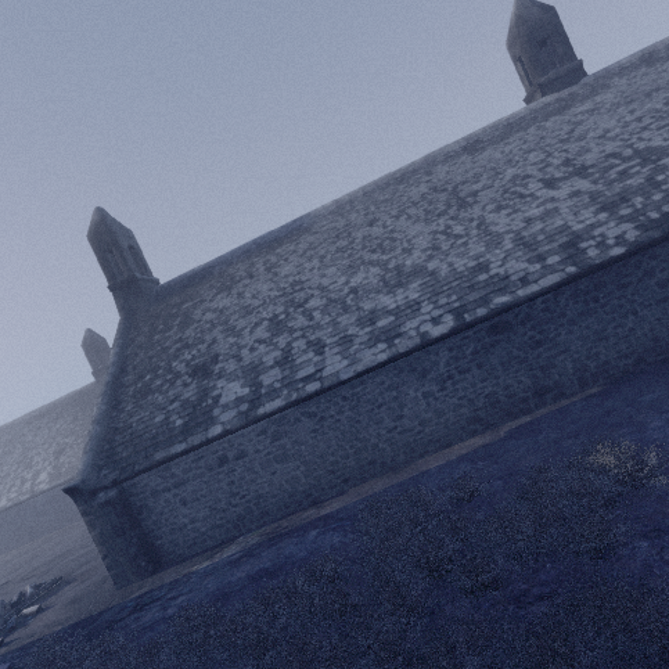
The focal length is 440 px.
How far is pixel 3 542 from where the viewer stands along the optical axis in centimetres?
3079

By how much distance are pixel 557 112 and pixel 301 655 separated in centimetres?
1899

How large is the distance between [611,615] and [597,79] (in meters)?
19.4

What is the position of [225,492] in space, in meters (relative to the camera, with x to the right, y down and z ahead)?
(-3.09, 4.48, 12.41)

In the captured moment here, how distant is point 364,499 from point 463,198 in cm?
1038

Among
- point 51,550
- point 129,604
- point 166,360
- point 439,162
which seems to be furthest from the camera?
point 51,550

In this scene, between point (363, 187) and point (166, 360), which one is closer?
point (166, 360)

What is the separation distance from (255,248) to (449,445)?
1114cm

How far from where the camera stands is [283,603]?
23.2ft

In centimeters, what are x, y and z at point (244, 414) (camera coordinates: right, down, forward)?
(-250, 226, 1230)

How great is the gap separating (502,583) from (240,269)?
1450 centimetres

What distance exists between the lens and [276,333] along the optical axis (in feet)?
46.3

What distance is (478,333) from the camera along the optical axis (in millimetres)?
11620

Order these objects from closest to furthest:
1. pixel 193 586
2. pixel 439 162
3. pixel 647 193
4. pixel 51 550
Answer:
pixel 193 586
pixel 647 193
pixel 439 162
pixel 51 550

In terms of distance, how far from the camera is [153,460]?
12.5 metres

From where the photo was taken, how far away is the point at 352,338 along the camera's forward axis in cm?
1269

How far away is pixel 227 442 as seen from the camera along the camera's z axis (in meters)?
12.4

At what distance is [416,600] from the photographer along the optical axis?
5.87m

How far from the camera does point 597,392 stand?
10871 mm

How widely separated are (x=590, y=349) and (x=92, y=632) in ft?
46.1

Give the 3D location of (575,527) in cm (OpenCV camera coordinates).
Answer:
(323, 258, 578)

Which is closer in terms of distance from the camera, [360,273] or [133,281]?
[360,273]

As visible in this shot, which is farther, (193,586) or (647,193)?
(647,193)
